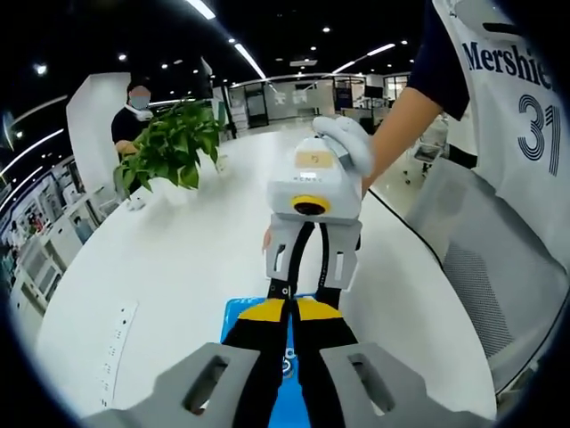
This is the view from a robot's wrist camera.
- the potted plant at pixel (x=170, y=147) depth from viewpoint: 41 centimeters
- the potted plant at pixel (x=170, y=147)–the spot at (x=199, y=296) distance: 38 centimeters
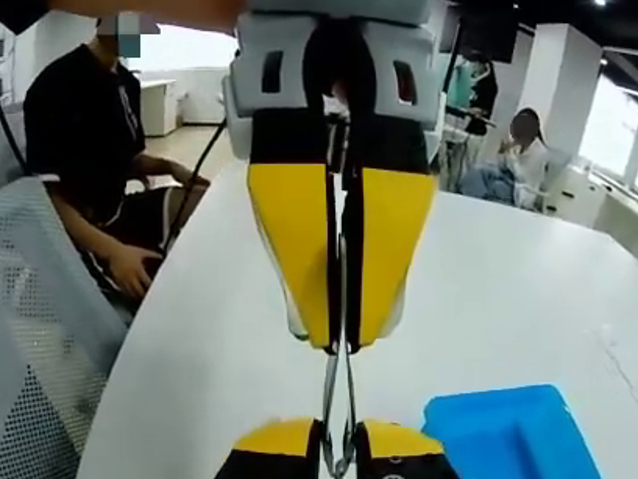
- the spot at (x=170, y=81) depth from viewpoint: 342 centimeters
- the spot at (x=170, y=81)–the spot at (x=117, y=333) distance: 412 centimeters
